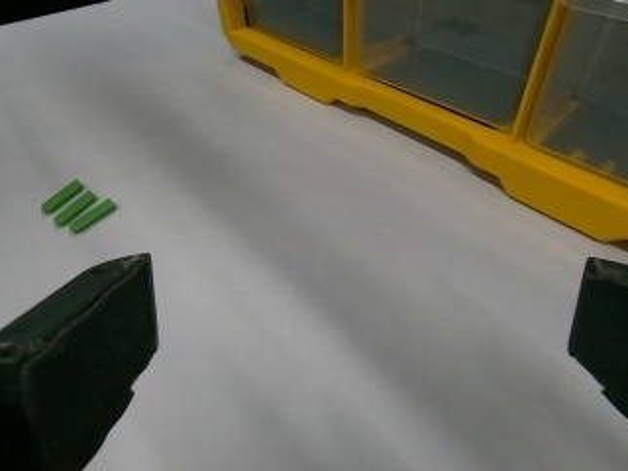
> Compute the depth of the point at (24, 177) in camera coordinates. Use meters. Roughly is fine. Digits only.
0.27
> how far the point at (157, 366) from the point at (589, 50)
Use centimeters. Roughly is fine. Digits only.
22
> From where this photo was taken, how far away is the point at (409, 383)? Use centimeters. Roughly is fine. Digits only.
16
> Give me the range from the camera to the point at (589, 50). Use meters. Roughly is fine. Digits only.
0.17
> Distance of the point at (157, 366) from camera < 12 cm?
no
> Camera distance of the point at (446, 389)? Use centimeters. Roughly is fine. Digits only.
15
